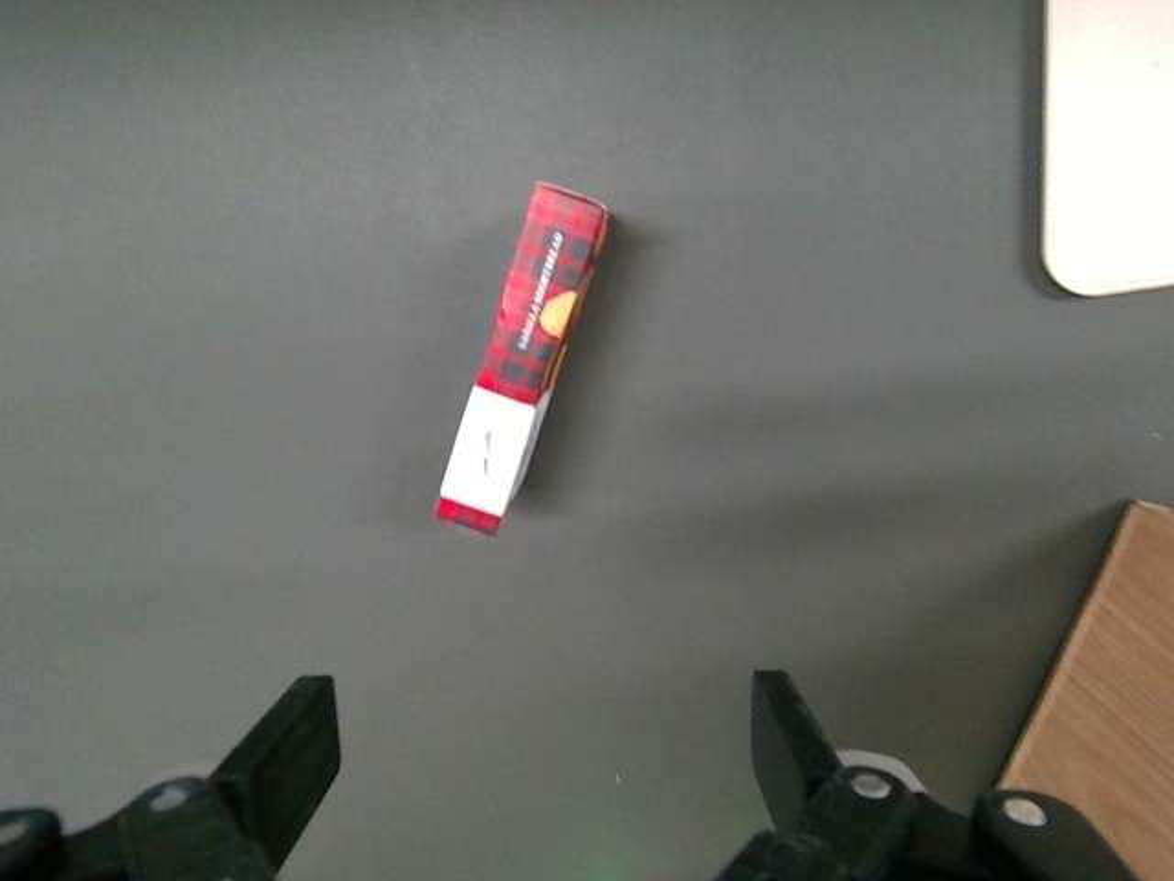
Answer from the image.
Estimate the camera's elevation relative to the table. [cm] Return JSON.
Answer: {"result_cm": 50.9}
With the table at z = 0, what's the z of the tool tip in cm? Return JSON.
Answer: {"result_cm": 36.7}
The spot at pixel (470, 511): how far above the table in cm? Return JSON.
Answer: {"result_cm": 10.0}
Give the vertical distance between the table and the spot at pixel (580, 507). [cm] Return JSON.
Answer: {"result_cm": 0.0}
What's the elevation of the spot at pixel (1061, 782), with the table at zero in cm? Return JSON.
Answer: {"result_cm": 6.4}
